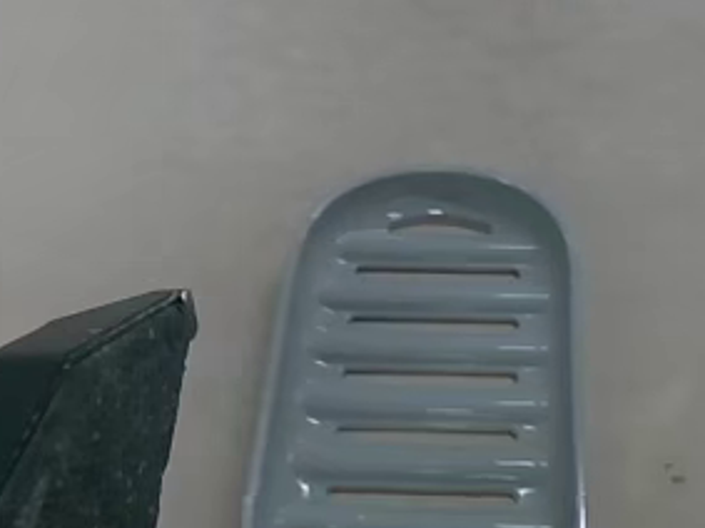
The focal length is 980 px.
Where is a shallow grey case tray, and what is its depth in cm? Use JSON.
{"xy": [412, 506], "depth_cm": 16.5}
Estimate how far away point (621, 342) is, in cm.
18.6
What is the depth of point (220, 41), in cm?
24.1
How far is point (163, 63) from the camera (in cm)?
23.6
